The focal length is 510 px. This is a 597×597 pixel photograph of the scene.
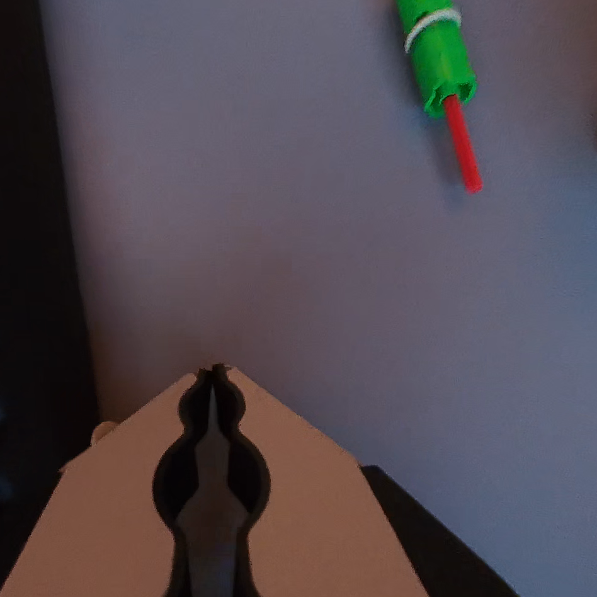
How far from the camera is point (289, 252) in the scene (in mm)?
179

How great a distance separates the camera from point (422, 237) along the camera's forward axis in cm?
18.7

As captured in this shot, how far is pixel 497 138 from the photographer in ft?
0.67

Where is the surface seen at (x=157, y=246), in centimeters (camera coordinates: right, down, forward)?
(-4.9, -1.6, 17.4)

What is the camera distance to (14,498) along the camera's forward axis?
11.7cm

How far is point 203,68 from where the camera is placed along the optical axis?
20.4cm

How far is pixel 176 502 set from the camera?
0.10 metres

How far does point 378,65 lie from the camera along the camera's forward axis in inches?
8.36

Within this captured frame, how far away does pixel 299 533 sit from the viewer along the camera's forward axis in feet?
0.25

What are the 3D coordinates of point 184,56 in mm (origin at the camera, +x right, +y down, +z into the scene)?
(-44, -84, 205)

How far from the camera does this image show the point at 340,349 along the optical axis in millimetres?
168
